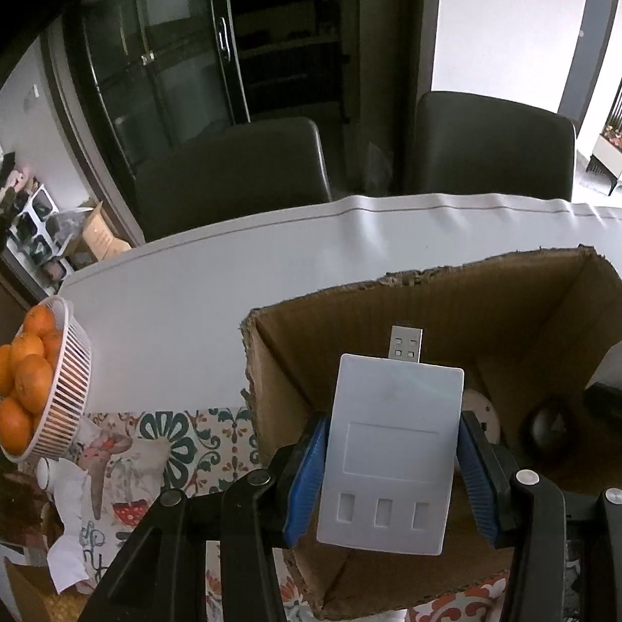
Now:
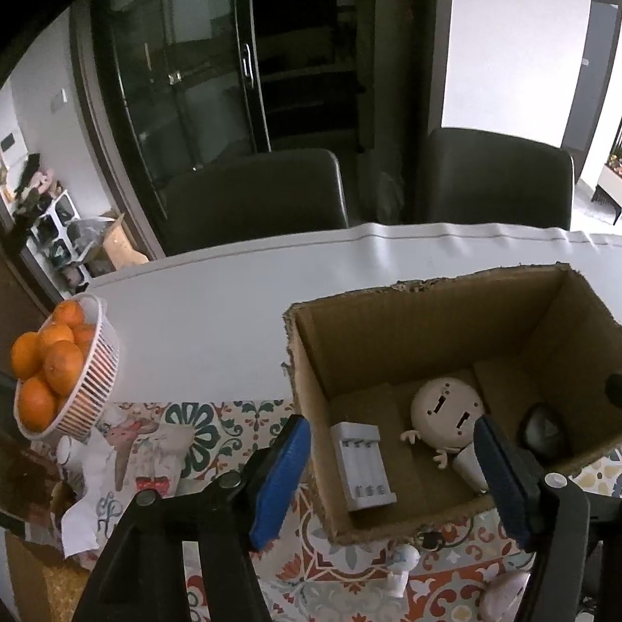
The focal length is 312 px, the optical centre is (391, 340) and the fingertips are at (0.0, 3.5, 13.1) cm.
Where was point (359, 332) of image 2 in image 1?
[340, 336]
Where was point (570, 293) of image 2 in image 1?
[592, 278]
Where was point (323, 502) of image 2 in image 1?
[302, 573]
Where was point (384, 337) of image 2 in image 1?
[371, 339]
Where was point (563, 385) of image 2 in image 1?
[577, 380]
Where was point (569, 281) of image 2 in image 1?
[592, 266]
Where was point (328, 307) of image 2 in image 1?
[297, 310]
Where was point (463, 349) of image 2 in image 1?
[466, 344]
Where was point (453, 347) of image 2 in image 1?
[454, 343]
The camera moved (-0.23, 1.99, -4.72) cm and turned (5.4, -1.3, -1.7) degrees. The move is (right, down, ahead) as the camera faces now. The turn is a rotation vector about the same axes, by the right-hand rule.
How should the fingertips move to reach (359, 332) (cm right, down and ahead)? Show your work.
In image 1: (340, 336)
Lens distortion: small
Without the rotation = (340, 336) rotated by (-5.4, 1.3, 1.7) degrees = (347, 364)
Disparity in y = 364 - 332 = 32 px
Pixels from centre = 364 - 340 = 24 px
Depth = (focal length * move down - pixels from centre * move ahead) / disparity = (312 * 1.99 - 24 * (-4.72)) / 32 = (620.88 - (-113.28)) / 32 = 734.16 / 32 = 22.9 cm
Right of the camera = (x - centre x) * depth / focal length = (359 - 391) * 22.9 / 312 = -2.3 cm
Down from the camera = (y - centre y) * depth / focal length = (332 - 340) * 22.9 / 312 = -0.6 cm
Offset = (right, down, depth) - fingertips = (-2.3, -0.6, 22.9) - (0.0, 3.5, 13.1) = (-2.3, -4.1, 9.8) cm
Would closing now pinch that exact spot? no
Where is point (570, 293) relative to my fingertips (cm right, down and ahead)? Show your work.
In image 1: (592, 278)
Lens distortion: too large to triangulate
Depth: about 23.9 cm
Right of the camera: about 15.6 cm
Down from the camera: about -4.2 cm
Offset = (right, down, depth) - fingertips = (15.6, -4.2, 23.9) - (0.0, 3.5, 13.1) = (15.6, -7.7, 10.8) cm
Would closing now pinch that exact spot? no
